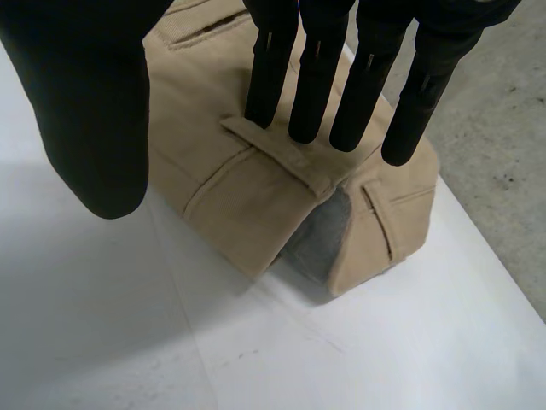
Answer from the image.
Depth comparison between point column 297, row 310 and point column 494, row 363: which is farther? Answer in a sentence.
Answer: Between point column 297, row 310 and point column 494, row 363, the object deeper in the scene is point column 494, row 363.
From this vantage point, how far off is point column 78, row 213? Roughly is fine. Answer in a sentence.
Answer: From the lens, point column 78, row 213 is about 12 centimetres away.
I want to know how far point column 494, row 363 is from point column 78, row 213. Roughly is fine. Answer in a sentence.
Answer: The actual distance between point column 494, row 363 and point column 78, row 213 is close to 32 centimetres.
